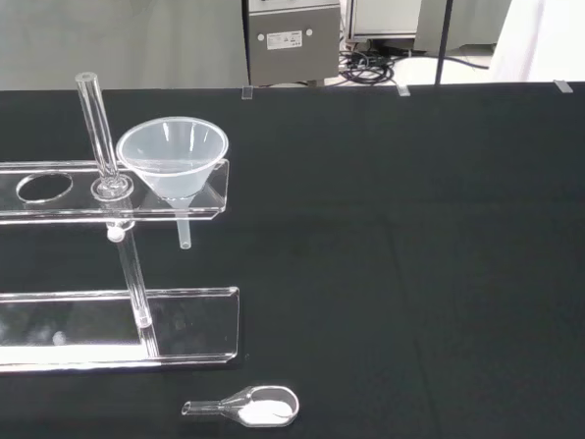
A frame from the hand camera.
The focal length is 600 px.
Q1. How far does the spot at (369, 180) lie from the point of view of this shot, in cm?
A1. Roughly 84.4 centimeters

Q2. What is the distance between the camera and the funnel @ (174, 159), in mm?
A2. Roughly 525 millimeters

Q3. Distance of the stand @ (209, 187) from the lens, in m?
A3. Roughly 0.515 meters

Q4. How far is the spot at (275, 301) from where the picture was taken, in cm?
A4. Roughly 66.4 centimeters

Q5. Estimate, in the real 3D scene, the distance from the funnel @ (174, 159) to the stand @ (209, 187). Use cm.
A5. Roughly 4.2 centimeters

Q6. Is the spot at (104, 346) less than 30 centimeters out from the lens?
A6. No

